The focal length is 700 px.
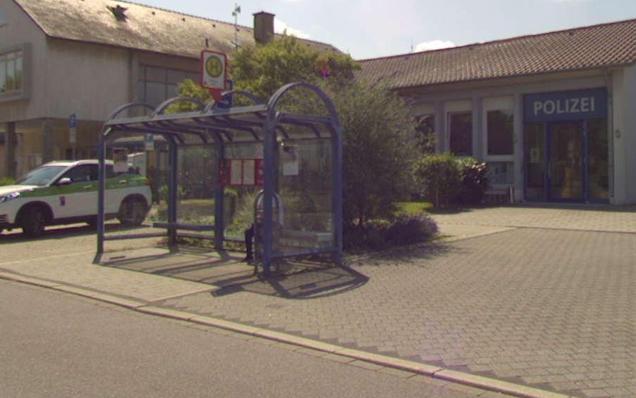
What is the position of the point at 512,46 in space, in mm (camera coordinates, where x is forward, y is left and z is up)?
(25812, -7319, 5570)

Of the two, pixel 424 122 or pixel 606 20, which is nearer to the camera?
pixel 424 122

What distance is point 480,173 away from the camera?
70.3 ft

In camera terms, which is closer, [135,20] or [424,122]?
[424,122]

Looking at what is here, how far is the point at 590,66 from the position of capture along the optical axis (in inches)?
794

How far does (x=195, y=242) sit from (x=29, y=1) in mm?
26000

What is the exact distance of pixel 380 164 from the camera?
12825mm

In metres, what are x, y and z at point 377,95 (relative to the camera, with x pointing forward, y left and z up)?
(12.69, -1.09, 1.85)

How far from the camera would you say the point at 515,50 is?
2502 centimetres

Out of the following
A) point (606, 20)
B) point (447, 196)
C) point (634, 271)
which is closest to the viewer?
point (634, 271)

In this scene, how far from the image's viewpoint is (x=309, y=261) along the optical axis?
1083cm

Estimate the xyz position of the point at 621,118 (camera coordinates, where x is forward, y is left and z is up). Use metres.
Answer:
(20.29, -8.96, 2.30)

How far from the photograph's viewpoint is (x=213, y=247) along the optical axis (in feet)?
41.8

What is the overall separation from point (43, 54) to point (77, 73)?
5.68 feet

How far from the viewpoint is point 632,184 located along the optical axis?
20.6m

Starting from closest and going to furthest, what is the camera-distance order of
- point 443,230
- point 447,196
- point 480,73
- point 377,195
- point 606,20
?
point 377,195, point 443,230, point 447,196, point 480,73, point 606,20

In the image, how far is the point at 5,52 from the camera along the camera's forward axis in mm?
33799

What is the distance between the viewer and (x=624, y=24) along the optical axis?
24.1 m

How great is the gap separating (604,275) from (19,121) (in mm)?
32320

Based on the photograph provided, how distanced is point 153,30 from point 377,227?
97.1 feet

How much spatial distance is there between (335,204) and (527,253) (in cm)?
356

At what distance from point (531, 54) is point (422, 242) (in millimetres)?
13221

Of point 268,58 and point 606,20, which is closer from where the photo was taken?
point 268,58
